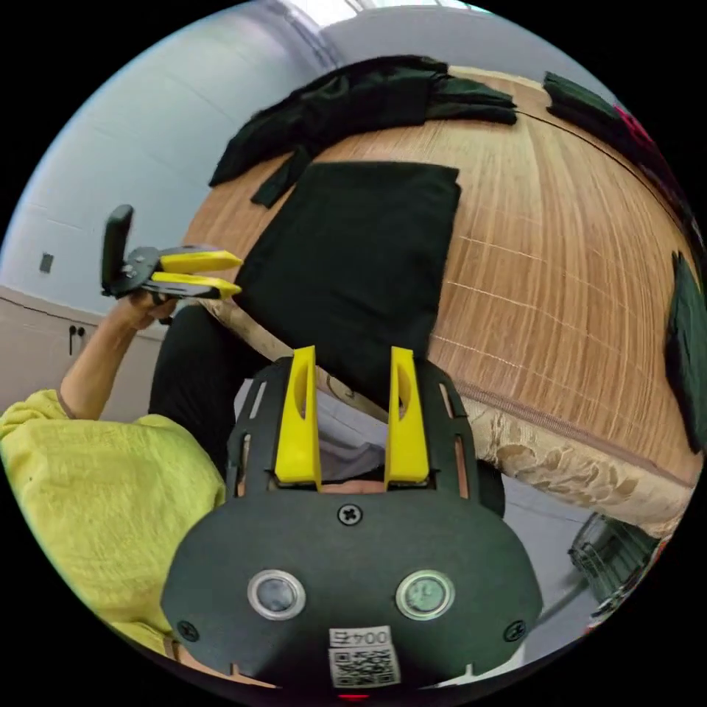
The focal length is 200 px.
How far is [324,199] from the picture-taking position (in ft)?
1.039

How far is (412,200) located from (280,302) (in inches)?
10.66

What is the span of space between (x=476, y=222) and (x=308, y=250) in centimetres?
28.9

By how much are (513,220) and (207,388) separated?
760 millimetres

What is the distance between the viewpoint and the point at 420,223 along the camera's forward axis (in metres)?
0.239

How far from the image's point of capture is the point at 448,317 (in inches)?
10.15

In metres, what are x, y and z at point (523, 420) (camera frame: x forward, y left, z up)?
(0.197, -0.217, -0.080)

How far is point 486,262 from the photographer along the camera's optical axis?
24.4 centimetres

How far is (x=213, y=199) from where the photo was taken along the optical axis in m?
0.703

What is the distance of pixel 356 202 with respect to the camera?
0.954 feet

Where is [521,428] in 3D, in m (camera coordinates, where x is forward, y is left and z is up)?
(0.198, -0.215, -0.092)

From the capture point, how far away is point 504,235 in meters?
0.234

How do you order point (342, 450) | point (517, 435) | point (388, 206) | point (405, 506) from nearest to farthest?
point (405, 506) < point (517, 435) < point (388, 206) < point (342, 450)

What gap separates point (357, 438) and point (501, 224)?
1.025 meters

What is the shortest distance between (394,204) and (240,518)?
1.212ft

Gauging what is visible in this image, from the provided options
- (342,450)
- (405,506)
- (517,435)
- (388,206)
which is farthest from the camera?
(342,450)

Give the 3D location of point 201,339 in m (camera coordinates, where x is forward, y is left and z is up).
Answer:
(0.482, 0.427, 0.048)

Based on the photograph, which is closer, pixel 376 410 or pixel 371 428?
pixel 376 410

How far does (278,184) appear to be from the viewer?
17.94 inches

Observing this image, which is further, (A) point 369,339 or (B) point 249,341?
(B) point 249,341

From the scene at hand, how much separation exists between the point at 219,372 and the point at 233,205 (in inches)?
25.25

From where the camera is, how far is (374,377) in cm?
26.1

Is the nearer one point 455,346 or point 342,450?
point 455,346
